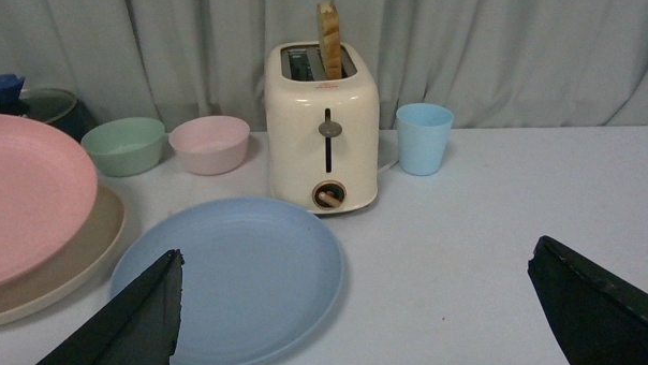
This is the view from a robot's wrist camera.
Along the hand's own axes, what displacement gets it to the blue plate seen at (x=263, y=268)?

Left 5.3 cm / down 25.8 cm / forward 25.4 cm.

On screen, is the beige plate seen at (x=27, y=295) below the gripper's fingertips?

Yes.

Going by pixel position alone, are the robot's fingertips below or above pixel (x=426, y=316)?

Above.

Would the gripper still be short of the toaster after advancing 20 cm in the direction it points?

Yes.

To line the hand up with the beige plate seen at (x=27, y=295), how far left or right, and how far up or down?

Left 28.4 cm / down 25.9 cm.

